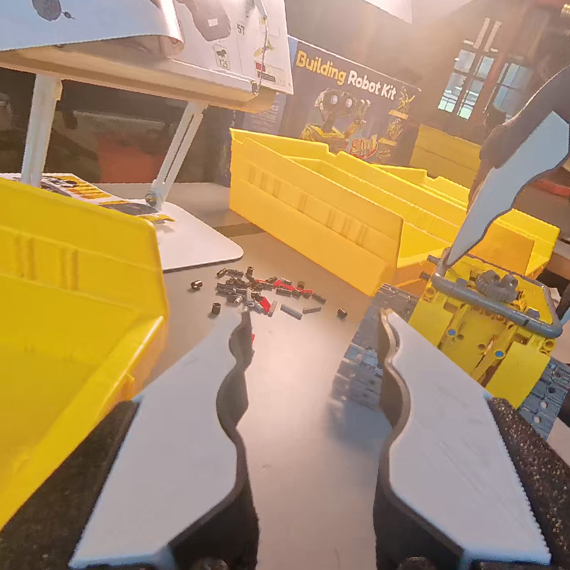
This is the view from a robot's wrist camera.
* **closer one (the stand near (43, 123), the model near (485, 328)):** model
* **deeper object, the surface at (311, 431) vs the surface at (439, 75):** surface at (439, 75)
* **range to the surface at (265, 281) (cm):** 44.0
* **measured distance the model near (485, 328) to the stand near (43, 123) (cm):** 35.9
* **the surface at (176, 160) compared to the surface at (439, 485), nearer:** surface at (439, 485)
